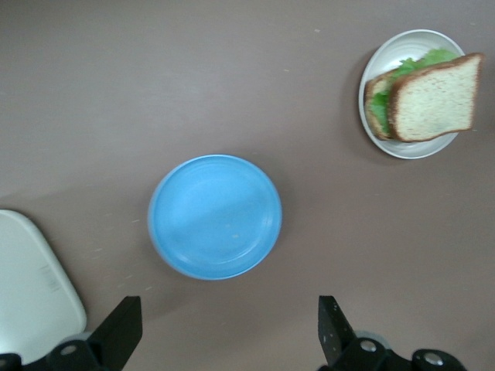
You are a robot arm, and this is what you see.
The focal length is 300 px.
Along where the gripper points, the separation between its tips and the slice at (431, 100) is 28.9 centimetres.
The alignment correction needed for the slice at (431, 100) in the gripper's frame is 27.7 centimetres right and 16.8 centimetres up.
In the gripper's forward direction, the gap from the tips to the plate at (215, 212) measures 31.2 centimetres.
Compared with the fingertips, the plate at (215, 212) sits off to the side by 4.5 centimetres left.
